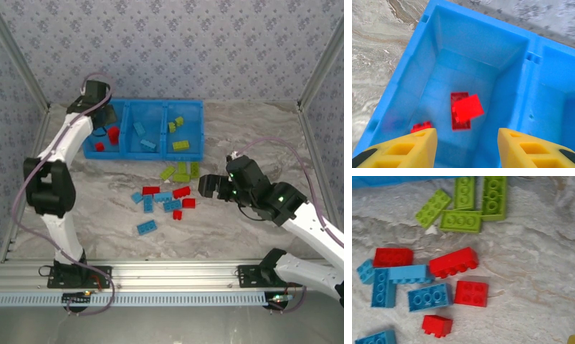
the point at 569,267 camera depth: 28.1 cm.
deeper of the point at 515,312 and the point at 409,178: The point at 409,178.
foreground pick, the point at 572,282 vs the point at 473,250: The point at 572,282.
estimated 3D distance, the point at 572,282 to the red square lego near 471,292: 12.6 cm.
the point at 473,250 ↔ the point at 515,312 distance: 10.1 cm.
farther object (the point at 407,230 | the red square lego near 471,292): The point at 407,230.
